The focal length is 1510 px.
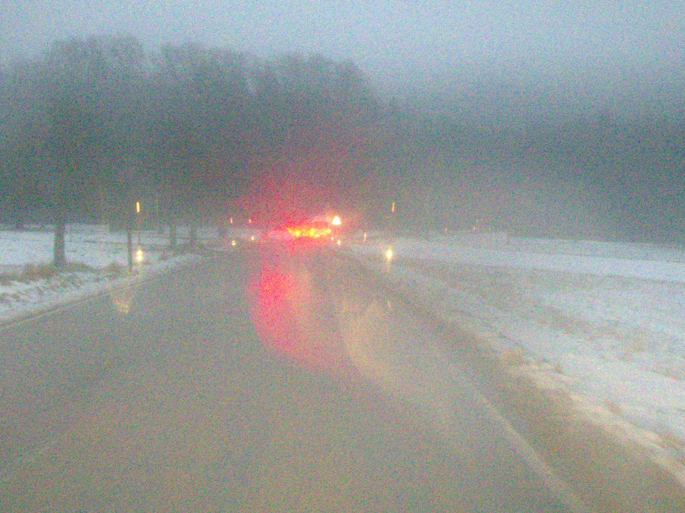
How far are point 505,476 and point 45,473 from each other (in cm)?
286

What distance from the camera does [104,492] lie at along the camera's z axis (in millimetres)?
8680

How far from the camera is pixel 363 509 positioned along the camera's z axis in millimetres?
8175

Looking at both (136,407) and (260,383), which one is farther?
(260,383)

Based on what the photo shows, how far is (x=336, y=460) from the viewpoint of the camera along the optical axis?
10.1 metres

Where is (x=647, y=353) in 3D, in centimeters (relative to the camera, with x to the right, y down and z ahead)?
(442, 139, 2189)

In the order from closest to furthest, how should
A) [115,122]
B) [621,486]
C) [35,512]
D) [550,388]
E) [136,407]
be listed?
1. [35,512]
2. [621,486]
3. [136,407]
4. [550,388]
5. [115,122]

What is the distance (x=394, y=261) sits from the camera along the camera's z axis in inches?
1907

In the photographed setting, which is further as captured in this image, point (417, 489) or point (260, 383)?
point (260, 383)

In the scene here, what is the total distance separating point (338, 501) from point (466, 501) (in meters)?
0.72

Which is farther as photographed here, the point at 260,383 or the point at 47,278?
the point at 47,278

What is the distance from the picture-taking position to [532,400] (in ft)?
43.5

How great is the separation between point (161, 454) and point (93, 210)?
43399mm

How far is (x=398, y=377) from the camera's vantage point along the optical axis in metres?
15.1

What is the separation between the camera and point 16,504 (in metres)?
8.38

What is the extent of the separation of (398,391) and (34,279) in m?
28.4

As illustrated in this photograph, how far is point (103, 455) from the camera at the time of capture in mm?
10062

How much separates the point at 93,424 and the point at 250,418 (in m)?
1.25

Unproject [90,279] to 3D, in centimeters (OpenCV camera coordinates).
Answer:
(-780, 70, 4668)

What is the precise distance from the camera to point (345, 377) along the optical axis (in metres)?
15.5

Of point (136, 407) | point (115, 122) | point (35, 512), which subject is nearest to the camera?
point (35, 512)

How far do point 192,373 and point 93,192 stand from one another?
3912 cm

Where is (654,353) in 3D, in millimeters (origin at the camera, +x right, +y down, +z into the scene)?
(4634, 1428, 22454)
